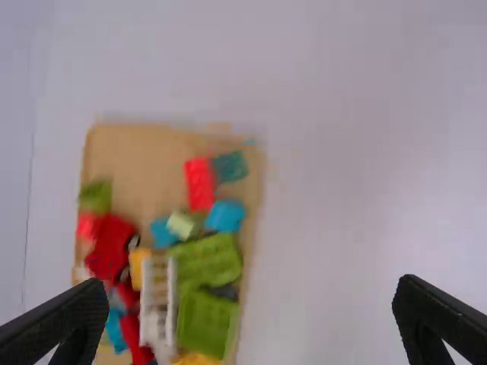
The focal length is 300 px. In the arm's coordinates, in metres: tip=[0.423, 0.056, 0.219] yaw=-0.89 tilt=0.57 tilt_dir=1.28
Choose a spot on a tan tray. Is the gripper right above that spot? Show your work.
Tan tray: pixel (144, 151)
Where the gripper would land: (327, 218)
Gap right in the picture ≈ -0.235 m
Gap up in the picture ≈ 0.082 m
Picture right, in the arm's axes = (cos(yaw), sin(yaw)) = (cos(-0.89), sin(-0.89)) = (0.629, -0.777)
Picture up, in the arm's axes = (-sin(yaw), cos(yaw)) = (0.777, 0.629)
Move = gap right × picture right + gap up × picture up = -0.235 × (0.629, -0.777) + 0.082 × (0.777, 0.629) = (-0.084, 0.234) m
New position = tip + move = (0.423, 0.056) + (-0.084, 0.234) = (0.339, 0.290) m
Distance to move = √((-0.084)² + 0.234²) = 0.249 m
Lined up (within 0.02 m)? 0.249 ≥ 0.02, so no
